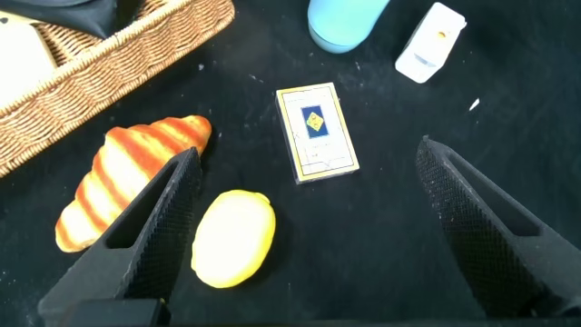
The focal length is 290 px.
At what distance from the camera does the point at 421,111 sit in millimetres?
336

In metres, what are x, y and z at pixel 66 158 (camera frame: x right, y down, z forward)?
(-0.202, -0.003, 0.269)

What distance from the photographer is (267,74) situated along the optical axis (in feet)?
1.061

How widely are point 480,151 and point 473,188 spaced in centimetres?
28.9

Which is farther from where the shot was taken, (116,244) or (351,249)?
(351,249)

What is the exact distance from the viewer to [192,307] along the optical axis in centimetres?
24.5

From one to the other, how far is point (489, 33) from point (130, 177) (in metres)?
0.465

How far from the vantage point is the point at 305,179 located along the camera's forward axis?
0.907 ft

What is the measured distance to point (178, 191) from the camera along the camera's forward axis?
0.098 m

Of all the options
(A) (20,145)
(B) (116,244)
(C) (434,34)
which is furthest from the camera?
(C) (434,34)

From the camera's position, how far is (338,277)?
0.268m

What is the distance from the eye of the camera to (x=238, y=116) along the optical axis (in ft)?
0.997

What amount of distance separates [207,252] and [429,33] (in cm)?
31.9

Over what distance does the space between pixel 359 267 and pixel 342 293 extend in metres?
0.028

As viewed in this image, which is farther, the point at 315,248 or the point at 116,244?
the point at 315,248

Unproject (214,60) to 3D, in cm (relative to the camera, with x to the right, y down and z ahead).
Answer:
(-7.7, -11.1, 32.0)

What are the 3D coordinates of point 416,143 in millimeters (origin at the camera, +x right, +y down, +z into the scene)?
(145, -21, 323)

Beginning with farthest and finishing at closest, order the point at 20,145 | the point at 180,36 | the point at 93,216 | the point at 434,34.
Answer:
the point at 434,34 > the point at 180,36 > the point at 20,145 > the point at 93,216

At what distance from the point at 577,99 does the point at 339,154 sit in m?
0.342

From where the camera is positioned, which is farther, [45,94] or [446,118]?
[446,118]

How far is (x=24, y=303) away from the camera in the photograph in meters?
0.231

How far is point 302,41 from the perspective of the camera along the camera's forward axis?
0.343 metres

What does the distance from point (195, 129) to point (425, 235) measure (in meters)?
0.246
